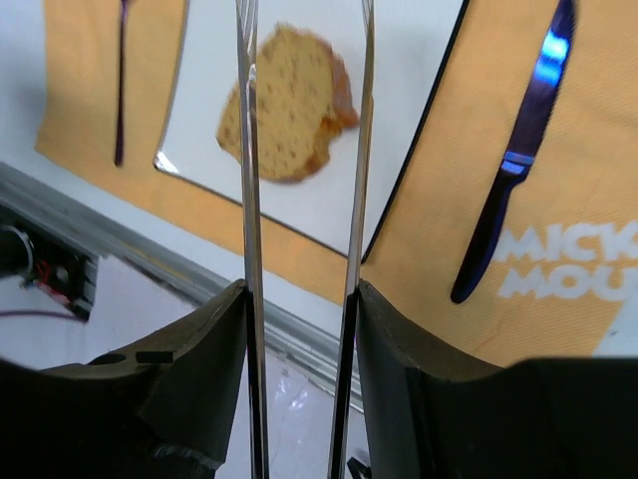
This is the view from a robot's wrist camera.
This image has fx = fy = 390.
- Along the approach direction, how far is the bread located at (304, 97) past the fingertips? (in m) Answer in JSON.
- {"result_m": 0.17}
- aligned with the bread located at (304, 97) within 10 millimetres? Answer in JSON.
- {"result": false}
